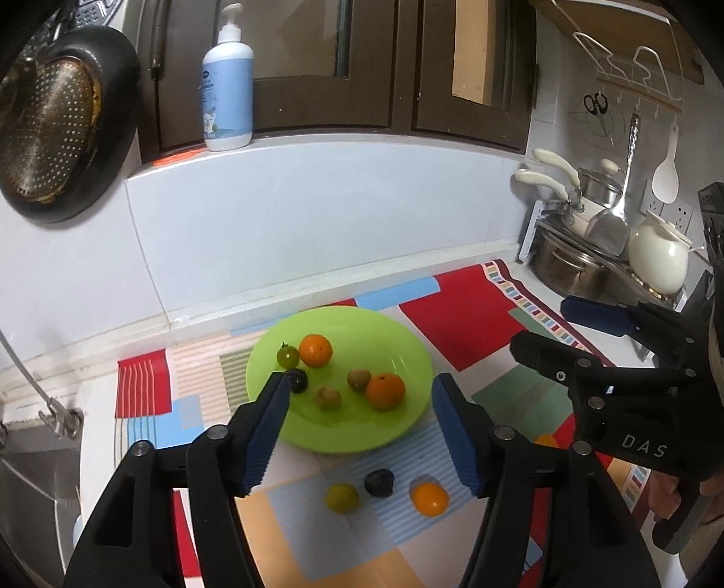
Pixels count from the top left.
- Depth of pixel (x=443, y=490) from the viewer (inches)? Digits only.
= 7.8
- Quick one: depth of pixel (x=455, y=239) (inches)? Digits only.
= 19.6
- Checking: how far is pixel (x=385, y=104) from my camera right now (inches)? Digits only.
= 14.2
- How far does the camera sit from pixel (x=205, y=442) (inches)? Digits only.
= 2.6
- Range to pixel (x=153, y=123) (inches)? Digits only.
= 9.1
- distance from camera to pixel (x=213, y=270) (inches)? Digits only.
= 12.6
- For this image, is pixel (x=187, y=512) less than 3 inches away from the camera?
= No
